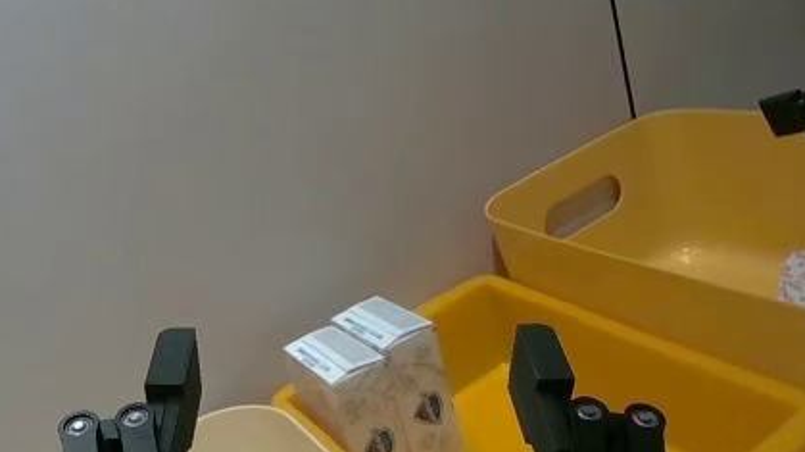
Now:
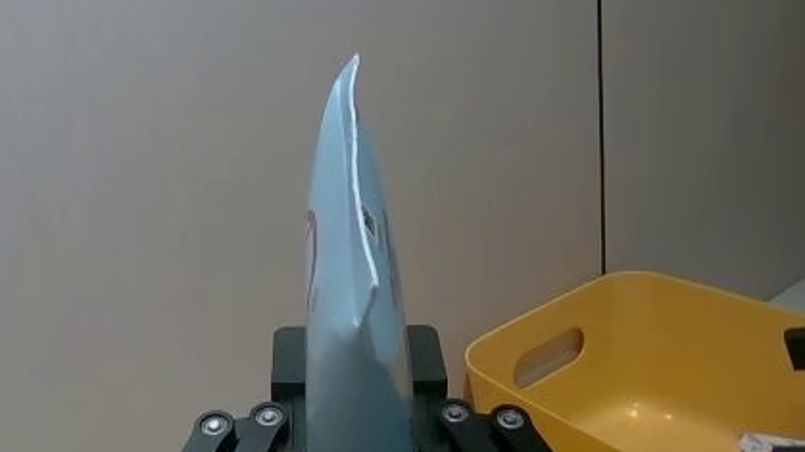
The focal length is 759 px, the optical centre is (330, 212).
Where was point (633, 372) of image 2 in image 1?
[678, 214]
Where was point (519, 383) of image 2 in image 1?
[557, 234]
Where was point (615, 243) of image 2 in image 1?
[642, 84]
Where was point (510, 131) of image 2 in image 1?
out of view
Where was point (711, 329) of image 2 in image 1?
[749, 154]
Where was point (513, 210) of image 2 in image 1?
[519, 58]
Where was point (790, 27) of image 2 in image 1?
out of view
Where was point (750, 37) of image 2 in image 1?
out of view
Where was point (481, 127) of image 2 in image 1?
out of view
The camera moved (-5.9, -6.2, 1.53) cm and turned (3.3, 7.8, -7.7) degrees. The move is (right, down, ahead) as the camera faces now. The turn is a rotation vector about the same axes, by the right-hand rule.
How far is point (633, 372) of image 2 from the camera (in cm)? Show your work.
In image 1: (678, 214)
Lens distortion: small
With the camera's turn undone = (678, 214) rotated by (-3.3, -7.8, 7.7) degrees = (555, 294)
Disparity in x = 555 - 633 = -78 px
Pixels from centre = 555 - 330 = 225 px
Depth = (focal length × move right - pixels from centre × move ahead) / disparity = (759 × (-5.9) - 225 × 1.53) / (-78) = (-4478.1 - 344.25) / (-78) = -4822.35 / (-78) = 61.8 cm
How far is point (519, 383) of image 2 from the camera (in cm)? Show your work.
In image 1: (557, 234)
Lens distortion: small
With the camera's turn undone = (557, 234) rotated by (-3.3, -7.8, 7.7) degrees = (441, 299)
Disparity in y = 299 - 383 = -84 px
Pixels from centre = 299 - 212 = 87 px
Depth = (focal length × move down - pixels from centre × move ahead) / disparity = (759 × (-6.2) - 87 × 1.53) / (-84) = (-4705.8 - 133.11) / (-84) = -4838.91 / (-84) = 57.6 cm
